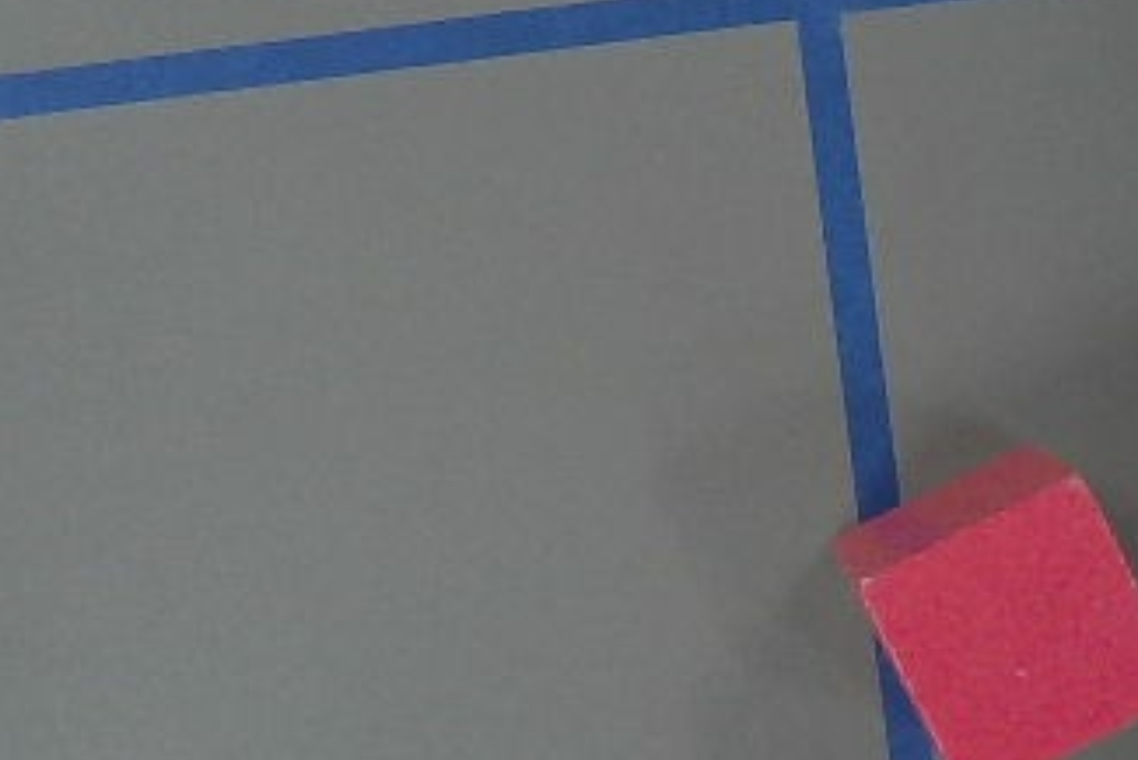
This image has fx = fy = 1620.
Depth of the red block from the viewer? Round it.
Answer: 13 in.
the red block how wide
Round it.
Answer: 2 in.
